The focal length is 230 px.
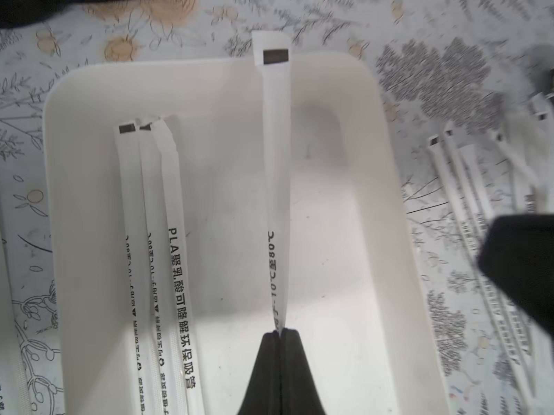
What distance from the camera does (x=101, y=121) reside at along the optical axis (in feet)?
0.469

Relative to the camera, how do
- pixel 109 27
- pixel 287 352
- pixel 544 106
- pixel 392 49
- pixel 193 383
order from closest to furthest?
pixel 287 352
pixel 193 383
pixel 109 27
pixel 392 49
pixel 544 106

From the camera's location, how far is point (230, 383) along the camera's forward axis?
0.142 meters

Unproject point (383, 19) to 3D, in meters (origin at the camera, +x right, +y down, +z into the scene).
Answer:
(0.094, -0.156, 0.208)

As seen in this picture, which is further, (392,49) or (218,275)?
(392,49)

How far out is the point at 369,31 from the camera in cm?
20.4

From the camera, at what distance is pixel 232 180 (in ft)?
0.523

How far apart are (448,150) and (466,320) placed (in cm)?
13.1

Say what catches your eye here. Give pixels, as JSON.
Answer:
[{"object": "box", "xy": [59, 223]}]

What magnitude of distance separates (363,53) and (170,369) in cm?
26.0

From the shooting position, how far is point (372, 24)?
20.5 cm

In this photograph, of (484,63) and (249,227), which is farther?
(484,63)

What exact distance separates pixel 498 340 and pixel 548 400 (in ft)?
0.205

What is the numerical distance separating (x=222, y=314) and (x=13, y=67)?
0.653 feet

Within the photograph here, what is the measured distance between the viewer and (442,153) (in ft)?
0.658

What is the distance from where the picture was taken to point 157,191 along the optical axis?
0.487 ft

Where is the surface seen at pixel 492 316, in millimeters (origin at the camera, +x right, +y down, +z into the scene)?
(175, 83, 189)

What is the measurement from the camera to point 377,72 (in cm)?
20.0
